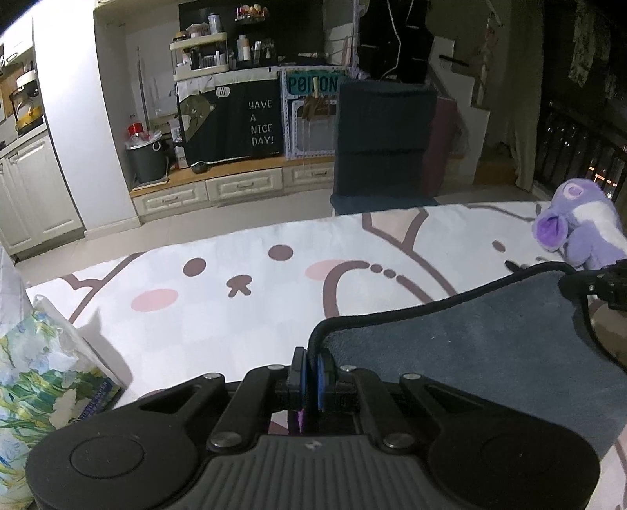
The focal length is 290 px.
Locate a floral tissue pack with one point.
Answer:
(39, 365)

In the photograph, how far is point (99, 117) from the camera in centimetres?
111.8

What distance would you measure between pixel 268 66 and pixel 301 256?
1638 millimetres

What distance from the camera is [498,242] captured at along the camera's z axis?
311 millimetres

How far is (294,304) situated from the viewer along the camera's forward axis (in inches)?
9.58

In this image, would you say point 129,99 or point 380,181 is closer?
point 380,181

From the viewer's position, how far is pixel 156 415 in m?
0.07

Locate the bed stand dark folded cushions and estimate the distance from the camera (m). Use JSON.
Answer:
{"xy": [384, 137], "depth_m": 0.873}

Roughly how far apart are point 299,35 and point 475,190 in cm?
181.2

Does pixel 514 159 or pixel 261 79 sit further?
pixel 514 159

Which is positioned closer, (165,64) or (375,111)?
(375,111)

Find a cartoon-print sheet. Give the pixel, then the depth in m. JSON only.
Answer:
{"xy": [220, 314], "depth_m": 0.235}

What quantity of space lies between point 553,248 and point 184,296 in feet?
1.50

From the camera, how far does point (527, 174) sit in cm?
207.5

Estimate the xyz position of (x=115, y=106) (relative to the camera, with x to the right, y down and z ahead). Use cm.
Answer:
(-117.7, -108.0, 120.5)

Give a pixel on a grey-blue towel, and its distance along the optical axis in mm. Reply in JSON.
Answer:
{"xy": [470, 345], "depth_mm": 200}

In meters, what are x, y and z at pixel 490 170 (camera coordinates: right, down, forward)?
(1.562, -1.020, 2.074)

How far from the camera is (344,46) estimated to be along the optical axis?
52.02 inches

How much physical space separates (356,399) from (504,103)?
3.11m

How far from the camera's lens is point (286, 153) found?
1700 millimetres

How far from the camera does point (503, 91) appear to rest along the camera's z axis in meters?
1.82
